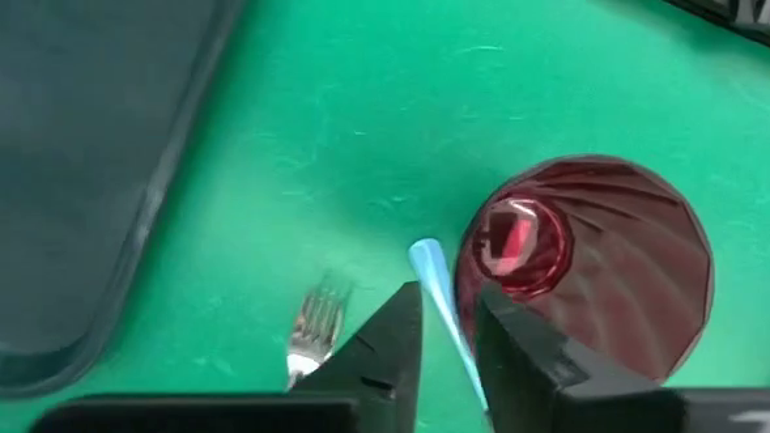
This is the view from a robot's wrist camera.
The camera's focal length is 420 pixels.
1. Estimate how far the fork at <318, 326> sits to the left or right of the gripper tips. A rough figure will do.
left by 7 cm
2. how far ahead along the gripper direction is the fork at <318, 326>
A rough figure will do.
13 cm
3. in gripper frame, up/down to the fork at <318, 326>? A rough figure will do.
down by 9 cm
